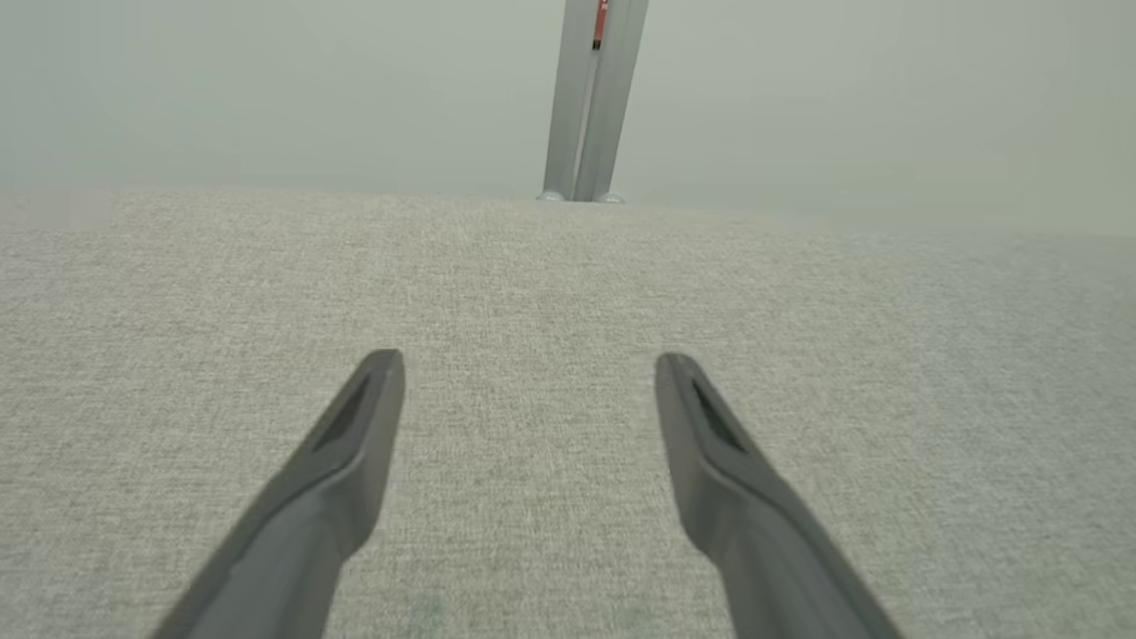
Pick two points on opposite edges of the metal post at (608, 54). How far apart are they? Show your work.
True span ≈ 7.7 cm
Edge pixels: (560, 48), (636, 58)
Apparent span = √((636 - 560)² + (58 - 48)²) = 77 px
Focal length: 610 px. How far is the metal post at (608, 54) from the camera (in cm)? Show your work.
Depth = focal length · true span / apparent span = 610 · 7.7 / 77 = 61.0 cm
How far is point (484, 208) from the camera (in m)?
0.33
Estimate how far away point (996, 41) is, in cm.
62.4
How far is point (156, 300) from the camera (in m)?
0.23
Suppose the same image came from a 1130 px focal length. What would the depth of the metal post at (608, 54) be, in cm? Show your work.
Depth = focal length · true span / apparent span = 1130 · 7.7 / 77 = 113.0 cm
